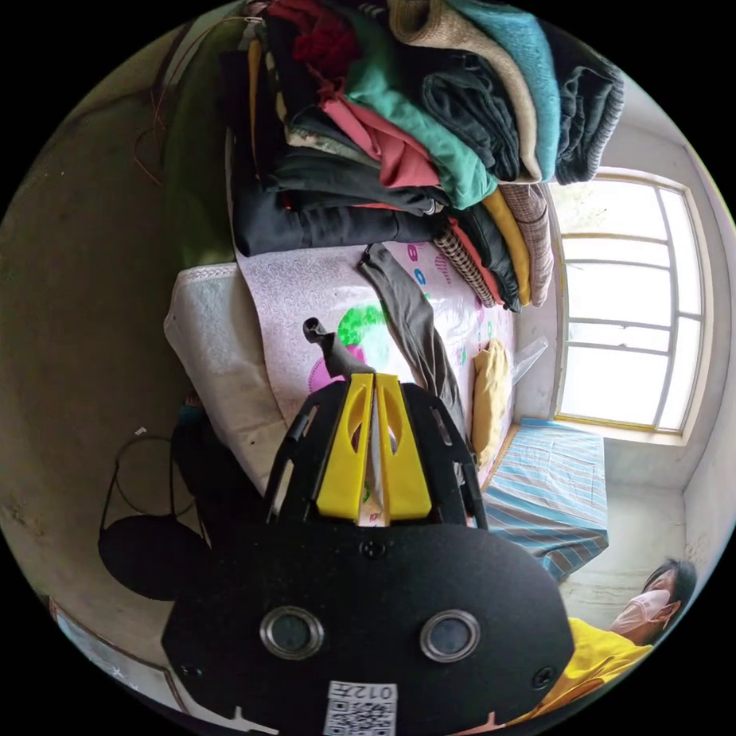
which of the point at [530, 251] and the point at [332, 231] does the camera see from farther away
The point at [530, 251] sits farther back.
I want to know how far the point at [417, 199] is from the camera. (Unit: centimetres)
Maybe 31.4cm.
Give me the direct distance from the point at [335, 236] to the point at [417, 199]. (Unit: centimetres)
Straight line: 15.8cm.
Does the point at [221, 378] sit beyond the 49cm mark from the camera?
no
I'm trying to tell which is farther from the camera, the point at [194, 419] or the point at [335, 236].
Probably the point at [194, 419].
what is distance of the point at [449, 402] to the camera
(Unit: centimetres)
Somewhere near 68.0cm.
